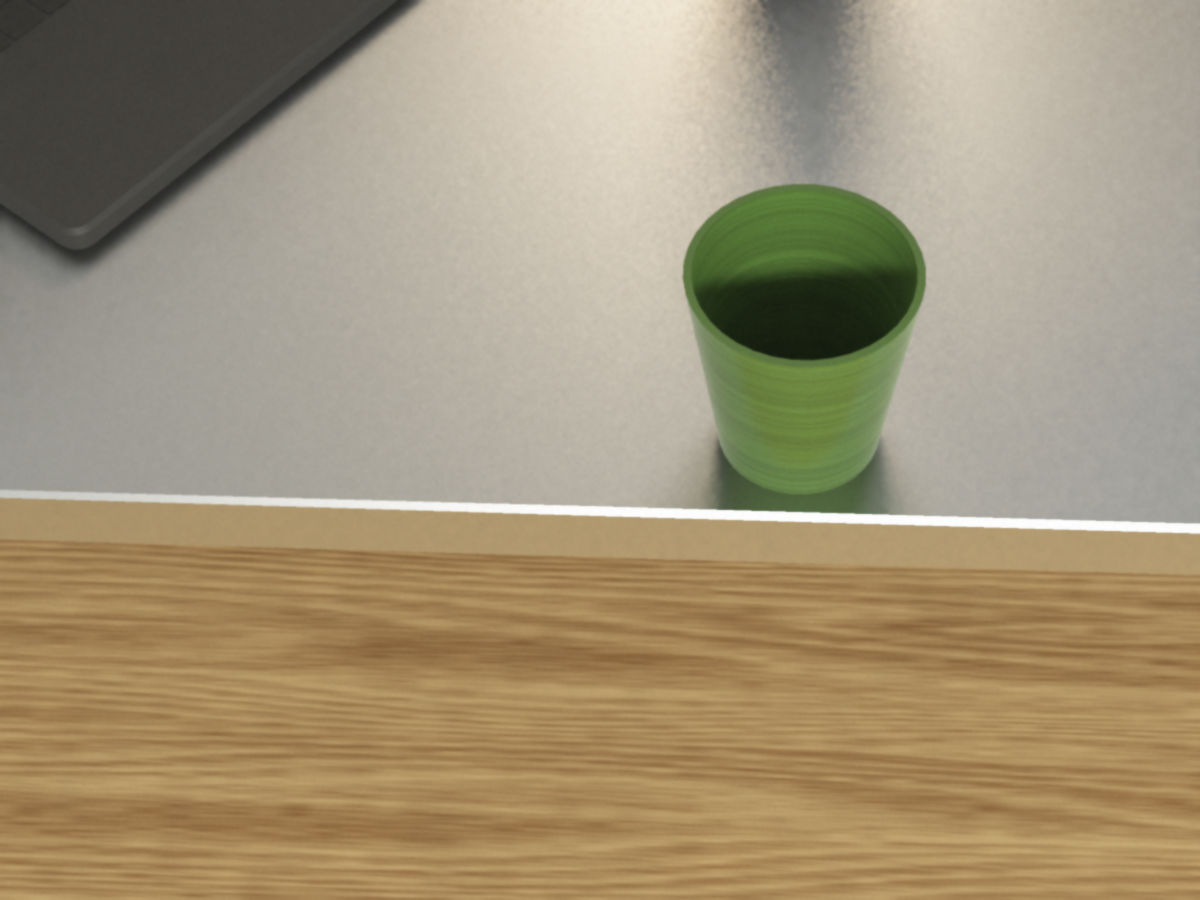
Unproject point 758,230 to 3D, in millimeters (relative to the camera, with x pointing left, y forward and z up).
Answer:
(-57, 1163, 78)

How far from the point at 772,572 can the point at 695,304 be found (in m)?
1.123

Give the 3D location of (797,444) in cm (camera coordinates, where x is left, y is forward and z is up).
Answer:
(-7.0, 114.9, 0.2)

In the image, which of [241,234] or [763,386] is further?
[241,234]

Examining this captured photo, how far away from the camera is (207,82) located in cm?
130.0

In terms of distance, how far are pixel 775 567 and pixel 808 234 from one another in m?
1.082

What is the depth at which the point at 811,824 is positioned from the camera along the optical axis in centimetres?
210.9

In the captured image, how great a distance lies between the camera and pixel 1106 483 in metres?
1.180

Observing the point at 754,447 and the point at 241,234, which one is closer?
the point at 754,447

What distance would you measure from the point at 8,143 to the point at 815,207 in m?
0.335

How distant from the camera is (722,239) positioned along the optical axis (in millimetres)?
1154

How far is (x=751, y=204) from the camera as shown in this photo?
1.153m

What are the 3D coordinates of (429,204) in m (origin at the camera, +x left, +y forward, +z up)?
(0.067, 1.273, 0.096)

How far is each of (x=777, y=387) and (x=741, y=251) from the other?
69mm

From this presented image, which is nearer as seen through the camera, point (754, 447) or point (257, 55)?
point (754, 447)

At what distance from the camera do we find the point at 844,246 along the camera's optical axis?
1.167 metres

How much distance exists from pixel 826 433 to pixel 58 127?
349 millimetres

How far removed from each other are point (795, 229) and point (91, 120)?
0.992 ft

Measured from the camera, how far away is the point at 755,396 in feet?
3.702

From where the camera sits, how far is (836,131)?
1291 millimetres

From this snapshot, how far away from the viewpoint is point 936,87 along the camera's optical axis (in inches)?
51.37
